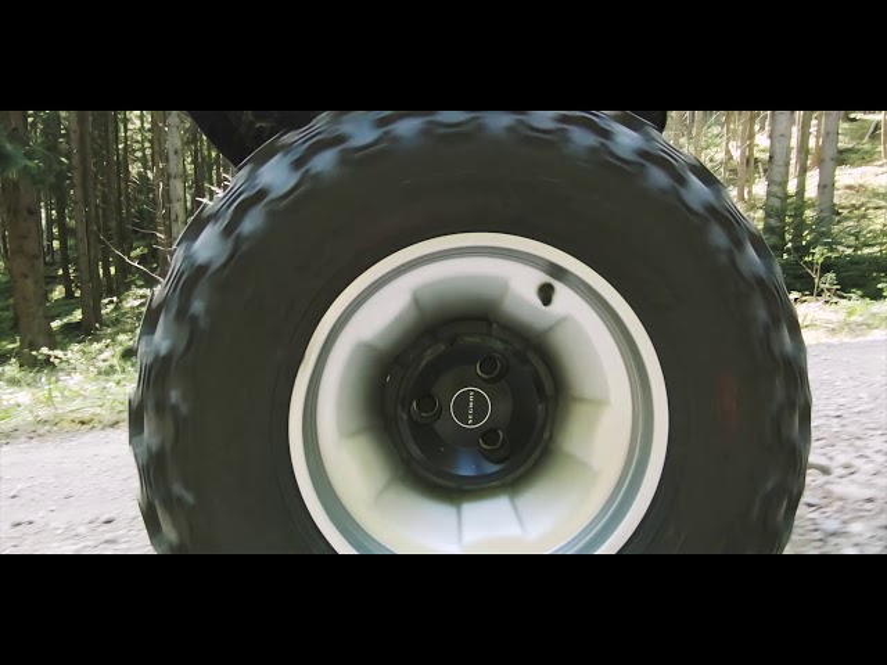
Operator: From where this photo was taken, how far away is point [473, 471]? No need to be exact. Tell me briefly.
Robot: Close to 92 centimeters.
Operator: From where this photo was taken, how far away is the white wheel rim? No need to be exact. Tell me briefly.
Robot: Close to 90 centimeters.
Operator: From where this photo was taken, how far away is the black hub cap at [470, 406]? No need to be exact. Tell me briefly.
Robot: Close to 92 centimeters.
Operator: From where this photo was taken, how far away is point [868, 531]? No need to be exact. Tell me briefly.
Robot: Close to 120 centimeters.
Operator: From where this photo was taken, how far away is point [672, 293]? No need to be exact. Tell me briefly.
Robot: Close to 84 centimeters.
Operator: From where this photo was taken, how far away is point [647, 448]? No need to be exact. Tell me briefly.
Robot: Close to 86 centimeters.
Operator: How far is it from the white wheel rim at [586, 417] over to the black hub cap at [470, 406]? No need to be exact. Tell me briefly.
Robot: About 9 centimeters.
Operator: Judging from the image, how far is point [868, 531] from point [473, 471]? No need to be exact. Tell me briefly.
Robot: Best guess: 51 centimeters.
